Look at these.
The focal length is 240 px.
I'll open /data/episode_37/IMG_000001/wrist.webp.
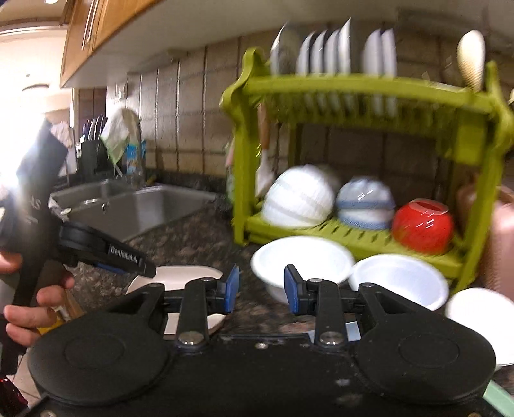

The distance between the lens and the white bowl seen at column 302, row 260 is 353 mm.
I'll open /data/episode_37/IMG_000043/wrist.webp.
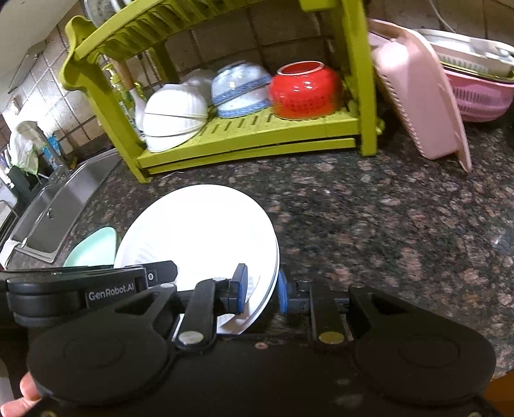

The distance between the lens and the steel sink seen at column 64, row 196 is 718 mm.
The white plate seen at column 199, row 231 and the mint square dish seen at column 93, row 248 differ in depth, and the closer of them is the white plate.
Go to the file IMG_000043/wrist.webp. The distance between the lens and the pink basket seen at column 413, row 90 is 205 mm.
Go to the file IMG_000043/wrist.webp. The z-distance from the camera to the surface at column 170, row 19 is 263 mm.
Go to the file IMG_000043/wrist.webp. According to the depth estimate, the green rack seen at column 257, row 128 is 344 mm from the camera.
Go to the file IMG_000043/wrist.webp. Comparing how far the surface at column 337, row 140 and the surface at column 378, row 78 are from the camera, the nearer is the surface at column 378, row 78.
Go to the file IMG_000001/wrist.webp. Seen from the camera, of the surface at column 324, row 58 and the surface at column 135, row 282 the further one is the surface at column 324, row 58.
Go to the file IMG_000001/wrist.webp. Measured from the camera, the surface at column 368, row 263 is 304 mm away.
